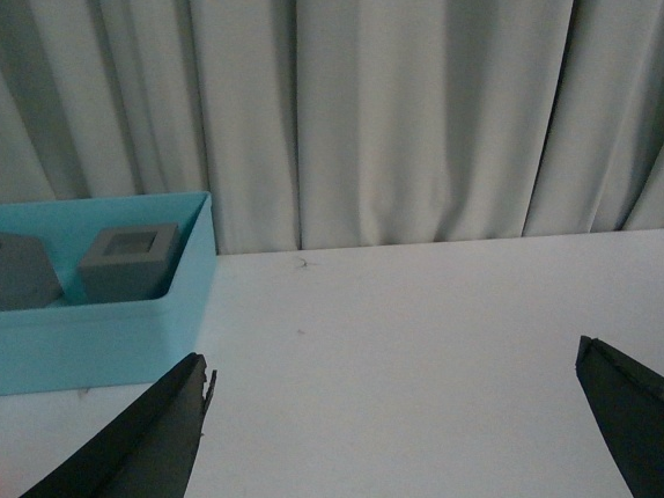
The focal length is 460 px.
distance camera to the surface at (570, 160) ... 23.6 inches
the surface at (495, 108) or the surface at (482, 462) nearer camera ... the surface at (482, 462)
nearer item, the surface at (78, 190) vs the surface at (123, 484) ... the surface at (123, 484)
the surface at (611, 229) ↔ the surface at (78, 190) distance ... 30.3 inches
